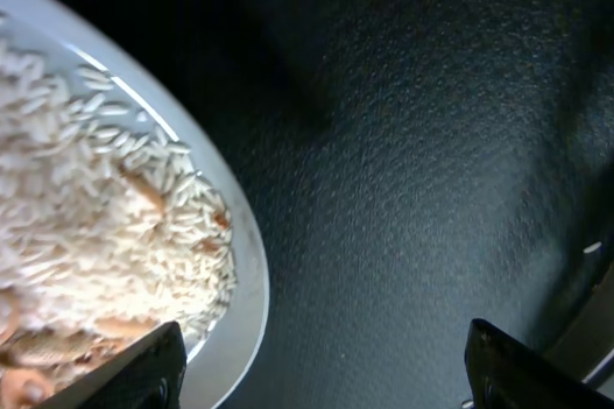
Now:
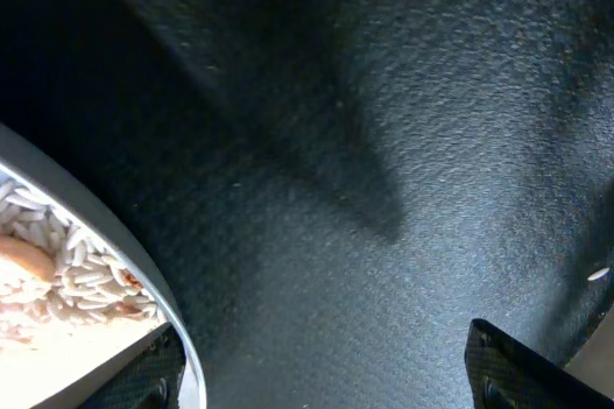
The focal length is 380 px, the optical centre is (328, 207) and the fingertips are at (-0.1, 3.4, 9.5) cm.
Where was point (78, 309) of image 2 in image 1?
[174, 242]
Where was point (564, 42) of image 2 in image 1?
[571, 54]
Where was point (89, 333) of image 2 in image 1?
[177, 264]
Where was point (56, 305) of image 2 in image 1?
[160, 237]
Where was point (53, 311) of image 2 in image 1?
[157, 241]
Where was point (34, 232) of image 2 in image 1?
[155, 176]
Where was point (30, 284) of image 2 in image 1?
[147, 217]
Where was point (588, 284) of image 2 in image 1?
[584, 256]
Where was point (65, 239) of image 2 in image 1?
[175, 184]
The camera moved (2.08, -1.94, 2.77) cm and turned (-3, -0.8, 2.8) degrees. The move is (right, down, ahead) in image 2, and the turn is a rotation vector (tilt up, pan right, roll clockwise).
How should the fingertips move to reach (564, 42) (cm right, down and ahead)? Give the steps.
Match in image 1: (571, 54)
Lens distortion: small
Corrected for the turn = (571, 54) rotated by (3, 0.8, -2.8) degrees = (576, 16)
Parallax in y = 16 - 42 = -26 px
Pixels from centre = 16 - 207 = -191 px
Depth = (focal length * move down - pixels from centre * move ahead) / parallax = (380 * (-1.94) - (-191) * 2.77) / (-26) = (-737.2 - (-529.07)) / (-26) = -208.13 / (-26) = 8.0 cm
Right of the camera = (x - centre x) * depth / focal length = (564 - 328) * 8.0 / 380 = 5.0 cm
Down from the camera = (y - centre y) * depth / focal length = (42 - 207) * 8.0 / 380 = -3.5 cm
From the fingertips = (right, down, depth) - fingertips = (5.0, -3.5, 8.0) - (-0.1, 3.4, 9.5) = (5.1, -6.9, -1.5) cm
Between the fingers? no
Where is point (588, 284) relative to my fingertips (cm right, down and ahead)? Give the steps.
Match in image 1: (584, 256)
Lens distortion: small
Corrected for the turn = (584, 256) rotated by (3, 0.8, -2.8) degrees = (592, 224)
Parallax in y = 224 - 284 = -60 px
Pixels from centre = 224 - 207 = 17 px
Depth = (focal length * move down - pixels from centre * move ahead) / parallax = (380 * (-1.94) - 17 * 2.77) / (-60) = (-737.2 - 47.09) / (-60) = -784.29 / (-60) = 13.1 cm
Right of the camera = (x - centre x) * depth / focal length = (588 - 328) * 13.1 / 380 = 9.0 cm
Down from the camera = (y - centre y) * depth / focal length = (284 - 207) * 13.1 / 380 = 2.7 cm
From the fingertips = (right, down, depth) - fingertips = (9.0, 2.7, 13.1) - (-0.1, 3.4, 9.5) = (9.1, -0.7, 3.6) cm
Between the fingers? no
